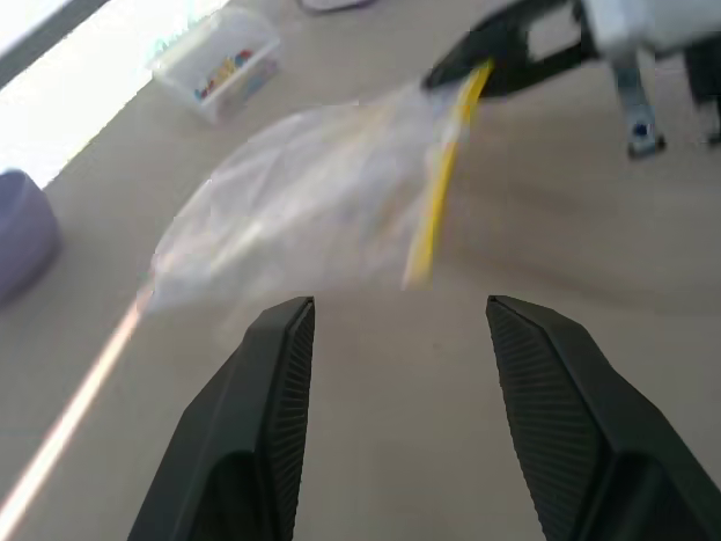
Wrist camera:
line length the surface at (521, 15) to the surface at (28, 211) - 38.7 centimeters
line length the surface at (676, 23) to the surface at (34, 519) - 34.7 centimeters
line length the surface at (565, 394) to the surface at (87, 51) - 83.8 centimeters
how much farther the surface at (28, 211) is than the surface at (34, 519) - 14.7 centimeters
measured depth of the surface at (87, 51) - 68.2 centimeters
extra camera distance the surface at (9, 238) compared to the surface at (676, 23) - 20.6 centimeters
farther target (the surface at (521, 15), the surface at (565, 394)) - the surface at (521, 15)
